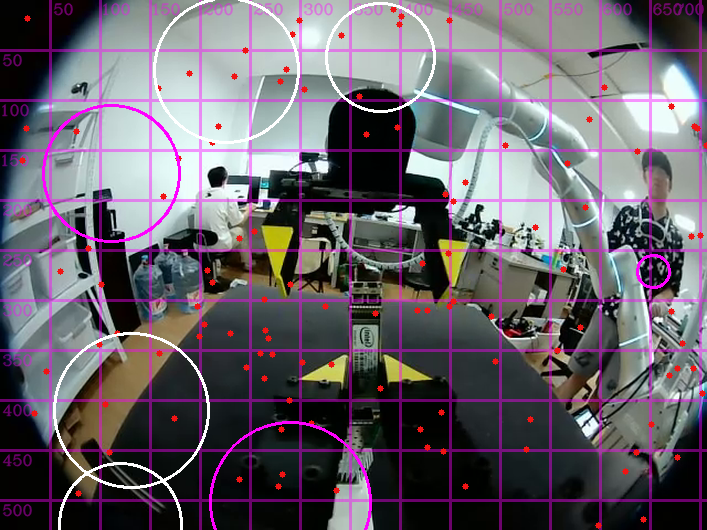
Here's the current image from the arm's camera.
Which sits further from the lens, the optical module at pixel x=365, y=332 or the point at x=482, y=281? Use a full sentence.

Of the pair the point at x=482, y=281 and the optical module at pixel x=365, y=332, the one farther out is the point at x=482, y=281.

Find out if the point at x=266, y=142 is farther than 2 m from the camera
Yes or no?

yes

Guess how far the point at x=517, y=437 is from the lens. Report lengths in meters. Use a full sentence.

From the lens, the point at x=517, y=437 is about 0.214 m away.

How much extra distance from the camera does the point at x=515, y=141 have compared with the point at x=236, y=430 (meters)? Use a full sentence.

The point at x=515, y=141 is farther from the camera than the point at x=236, y=430 by 2.309 m.

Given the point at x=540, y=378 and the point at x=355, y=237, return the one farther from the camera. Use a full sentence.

In this photo, of the point at x=540, y=378 and the point at x=355, y=237, the more distant one is the point at x=355, y=237.

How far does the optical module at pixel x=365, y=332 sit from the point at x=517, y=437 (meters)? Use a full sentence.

The 3D distance between the point at x=517, y=437 and the optical module at pixel x=365, y=332 comes to 0.327 m.

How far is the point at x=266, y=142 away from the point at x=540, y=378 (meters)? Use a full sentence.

Measured in 3D, the distance from the point at x=266, y=142 to the point at x=540, y=378 is 3.372 m.

